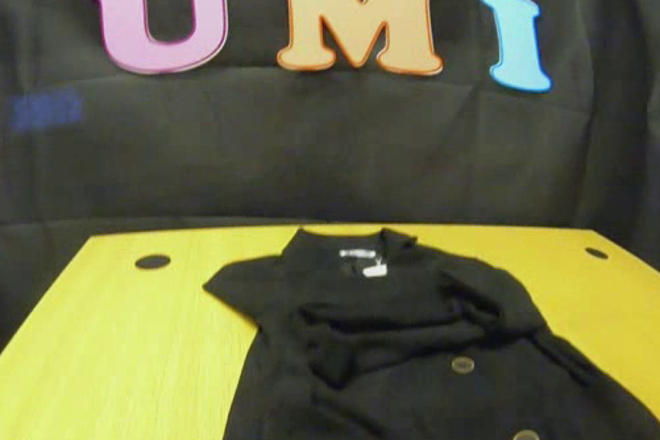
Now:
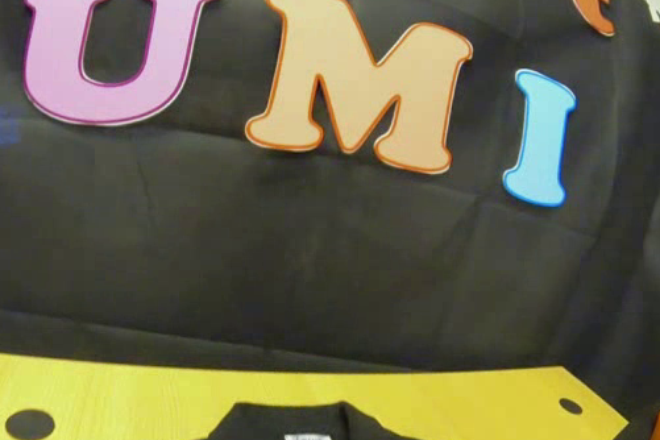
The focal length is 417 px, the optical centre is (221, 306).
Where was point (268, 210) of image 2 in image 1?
[307, 114]
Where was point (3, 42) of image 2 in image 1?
[80, 25]
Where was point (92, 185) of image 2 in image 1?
[174, 113]
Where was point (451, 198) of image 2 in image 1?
[450, 90]
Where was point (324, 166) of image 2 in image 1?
[343, 78]
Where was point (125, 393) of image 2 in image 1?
[222, 240]
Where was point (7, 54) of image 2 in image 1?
[86, 33]
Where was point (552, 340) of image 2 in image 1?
[578, 201]
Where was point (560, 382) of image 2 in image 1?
[585, 237]
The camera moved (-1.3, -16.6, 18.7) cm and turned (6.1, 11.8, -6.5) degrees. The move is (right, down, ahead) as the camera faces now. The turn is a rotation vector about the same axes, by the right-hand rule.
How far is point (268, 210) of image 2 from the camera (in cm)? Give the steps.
Match in image 1: (307, 114)
Lens distortion: too large to triangulate
Estimated depth ≈ 57.8 cm
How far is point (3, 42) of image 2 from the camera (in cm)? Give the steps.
Match in image 1: (80, 25)
Lens distortion: too large to triangulate
Estimated depth ≈ 44.5 cm
